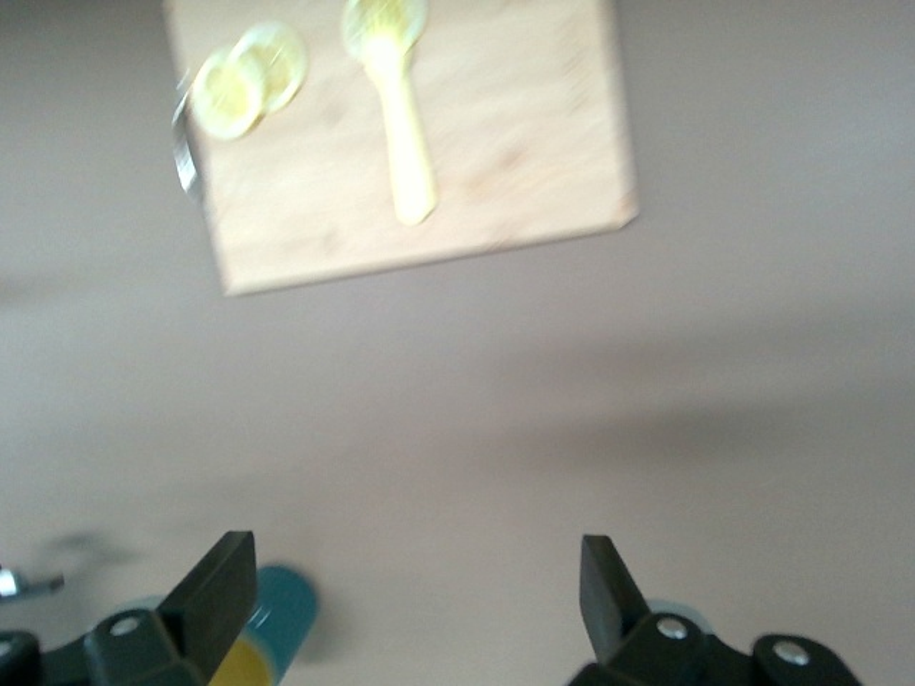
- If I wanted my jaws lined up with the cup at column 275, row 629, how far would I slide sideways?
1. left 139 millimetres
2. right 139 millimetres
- 1
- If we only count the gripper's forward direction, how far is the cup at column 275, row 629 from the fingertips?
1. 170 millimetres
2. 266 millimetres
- 2
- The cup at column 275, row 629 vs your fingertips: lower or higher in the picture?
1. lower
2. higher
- 1
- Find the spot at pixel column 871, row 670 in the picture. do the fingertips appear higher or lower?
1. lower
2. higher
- 2
